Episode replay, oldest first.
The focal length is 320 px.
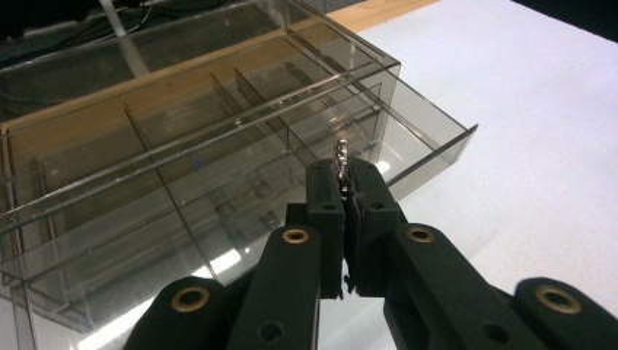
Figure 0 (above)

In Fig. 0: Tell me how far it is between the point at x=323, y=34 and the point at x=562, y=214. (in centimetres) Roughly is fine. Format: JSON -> {"estimate_cm": 23}
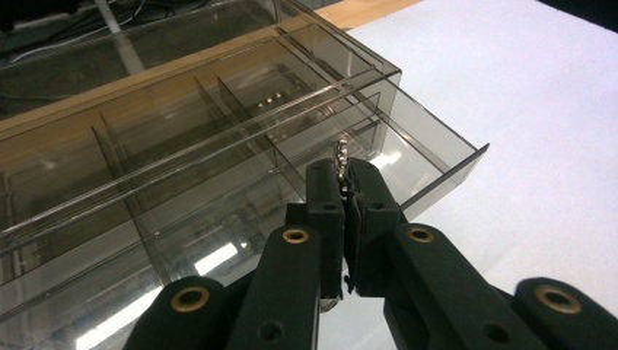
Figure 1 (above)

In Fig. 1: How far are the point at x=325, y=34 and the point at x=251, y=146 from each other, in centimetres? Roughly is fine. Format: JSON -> {"estimate_cm": 10}
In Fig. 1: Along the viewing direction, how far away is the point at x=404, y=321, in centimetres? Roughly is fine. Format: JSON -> {"estimate_cm": 7}
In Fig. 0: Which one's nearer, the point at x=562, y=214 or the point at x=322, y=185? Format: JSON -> {"estimate": "point at x=322, y=185"}
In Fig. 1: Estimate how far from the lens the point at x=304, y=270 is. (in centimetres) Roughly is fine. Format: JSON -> {"estimate_cm": 6}
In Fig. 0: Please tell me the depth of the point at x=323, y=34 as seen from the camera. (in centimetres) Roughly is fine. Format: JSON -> {"estimate_cm": 23}
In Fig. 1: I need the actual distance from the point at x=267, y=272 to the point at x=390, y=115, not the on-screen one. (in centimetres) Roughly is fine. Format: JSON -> {"estimate_cm": 15}
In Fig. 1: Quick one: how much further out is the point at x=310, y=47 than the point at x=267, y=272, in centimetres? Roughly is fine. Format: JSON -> {"estimate_cm": 16}
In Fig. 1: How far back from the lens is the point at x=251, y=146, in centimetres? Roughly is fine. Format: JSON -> {"estimate_cm": 15}
